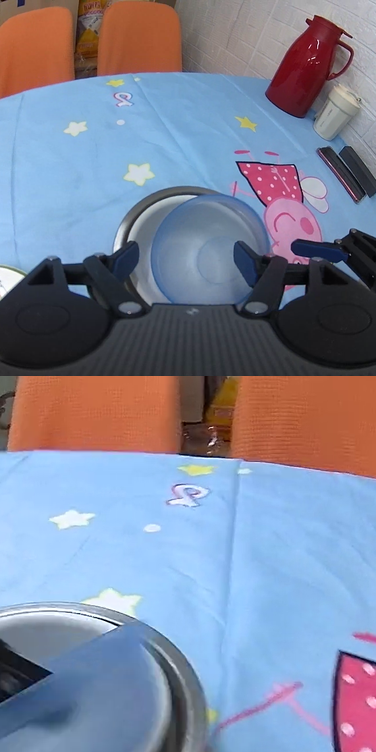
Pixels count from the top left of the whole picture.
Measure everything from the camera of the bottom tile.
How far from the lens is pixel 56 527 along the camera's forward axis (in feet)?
1.359

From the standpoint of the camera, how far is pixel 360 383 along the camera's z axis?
91.4 cm

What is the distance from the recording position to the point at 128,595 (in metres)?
0.329

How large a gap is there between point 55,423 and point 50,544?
68.4cm

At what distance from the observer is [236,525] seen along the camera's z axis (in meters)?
0.424

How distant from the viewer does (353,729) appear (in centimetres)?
23.7

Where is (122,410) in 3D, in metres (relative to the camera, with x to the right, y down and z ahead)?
(-0.120, -0.310, 0.950)

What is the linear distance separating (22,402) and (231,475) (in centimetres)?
65.9

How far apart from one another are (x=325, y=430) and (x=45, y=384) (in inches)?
22.74

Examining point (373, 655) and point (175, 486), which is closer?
point (373, 655)

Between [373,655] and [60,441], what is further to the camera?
[60,441]

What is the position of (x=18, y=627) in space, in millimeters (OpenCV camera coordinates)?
(-78, 28, 216)

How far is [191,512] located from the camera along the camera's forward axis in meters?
0.443

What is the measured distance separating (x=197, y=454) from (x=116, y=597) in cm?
93.0

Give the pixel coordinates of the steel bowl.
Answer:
(180, 703)

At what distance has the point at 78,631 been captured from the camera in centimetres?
21.7

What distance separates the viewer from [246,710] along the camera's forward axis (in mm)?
245

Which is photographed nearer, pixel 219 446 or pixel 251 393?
pixel 251 393
